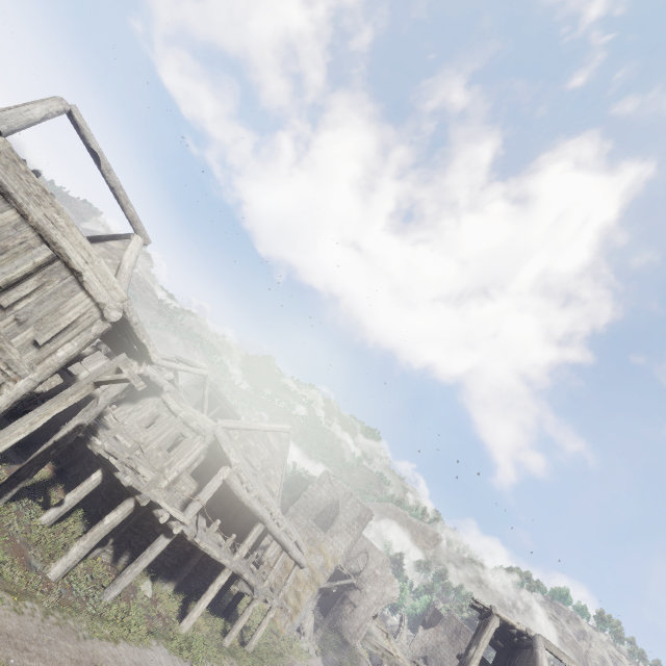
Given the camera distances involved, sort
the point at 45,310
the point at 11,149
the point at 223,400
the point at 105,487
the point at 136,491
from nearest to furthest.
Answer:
the point at 11,149 → the point at 45,310 → the point at 136,491 → the point at 105,487 → the point at 223,400

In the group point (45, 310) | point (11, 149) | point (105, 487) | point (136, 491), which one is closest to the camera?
point (11, 149)

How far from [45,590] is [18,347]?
622 cm

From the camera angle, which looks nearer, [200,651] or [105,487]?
[200,651]

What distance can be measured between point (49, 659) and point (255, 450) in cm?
1106

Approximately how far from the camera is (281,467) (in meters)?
19.7

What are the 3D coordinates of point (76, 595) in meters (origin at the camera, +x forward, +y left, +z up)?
(9.28, 7.15, -7.32)

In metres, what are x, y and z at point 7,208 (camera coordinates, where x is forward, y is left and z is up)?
(7.65, 7.47, 2.86)

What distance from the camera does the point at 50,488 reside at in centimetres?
1302

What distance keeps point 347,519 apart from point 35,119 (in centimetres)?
3241

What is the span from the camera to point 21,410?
49.7 ft

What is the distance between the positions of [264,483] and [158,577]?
6188 millimetres

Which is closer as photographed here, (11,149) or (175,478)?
(11,149)

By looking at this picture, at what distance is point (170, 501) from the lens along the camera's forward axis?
36.9 ft

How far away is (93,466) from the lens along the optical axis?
576 inches

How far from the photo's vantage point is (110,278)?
31.9 feet

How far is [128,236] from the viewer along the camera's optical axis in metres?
14.0

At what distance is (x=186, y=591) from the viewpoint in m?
16.2

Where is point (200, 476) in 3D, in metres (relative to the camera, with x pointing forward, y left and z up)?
(15.06, 6.00, -6.47)

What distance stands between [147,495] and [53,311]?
6.00m

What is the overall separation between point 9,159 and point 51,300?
10.8 ft

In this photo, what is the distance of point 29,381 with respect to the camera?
8.86 meters
